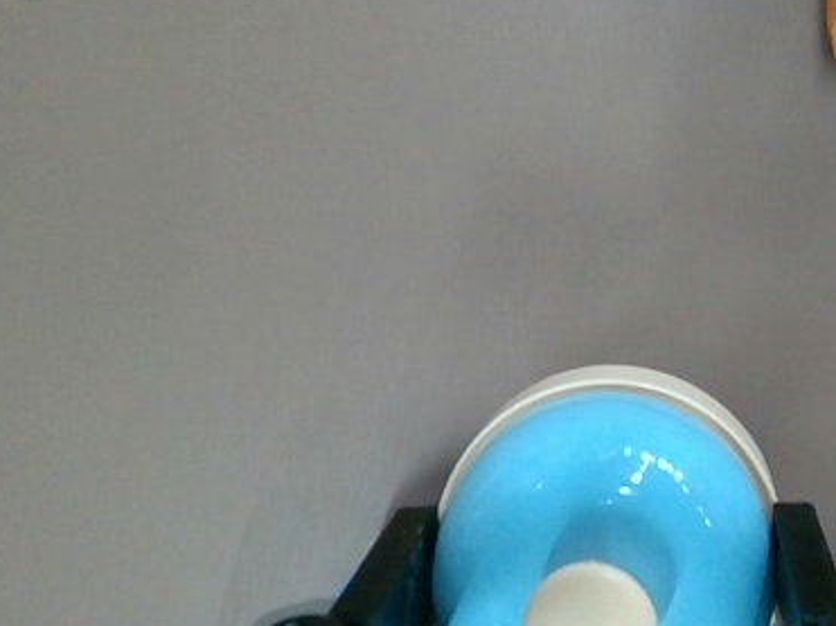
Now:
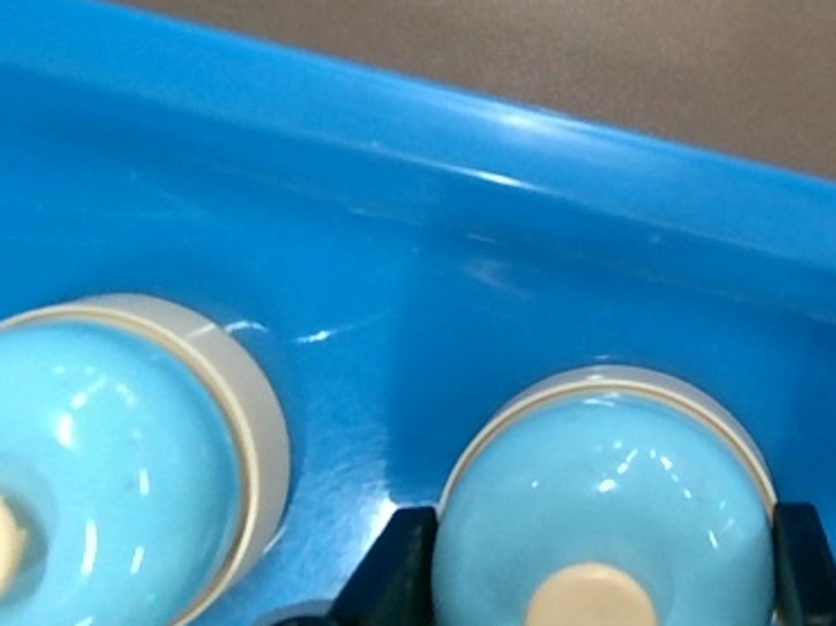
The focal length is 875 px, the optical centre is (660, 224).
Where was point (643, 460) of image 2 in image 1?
moved
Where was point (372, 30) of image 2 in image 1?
hidden
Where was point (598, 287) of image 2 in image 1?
out of view
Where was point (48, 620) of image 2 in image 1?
out of view
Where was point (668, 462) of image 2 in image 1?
moved
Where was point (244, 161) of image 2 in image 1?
out of view
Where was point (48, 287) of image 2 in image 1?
out of view
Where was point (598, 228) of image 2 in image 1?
out of view
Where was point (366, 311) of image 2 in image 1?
out of view
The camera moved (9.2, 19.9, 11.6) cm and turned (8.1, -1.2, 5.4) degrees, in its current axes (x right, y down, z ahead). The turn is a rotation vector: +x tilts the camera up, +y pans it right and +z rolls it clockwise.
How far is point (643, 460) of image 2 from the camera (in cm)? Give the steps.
In image 1: it moved, so can't triangulate
Depth by eye ≈ 13.4 cm
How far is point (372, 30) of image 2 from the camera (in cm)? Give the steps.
In image 1: hidden, so can't triangulate
Depth by eye ≈ 17.0 cm
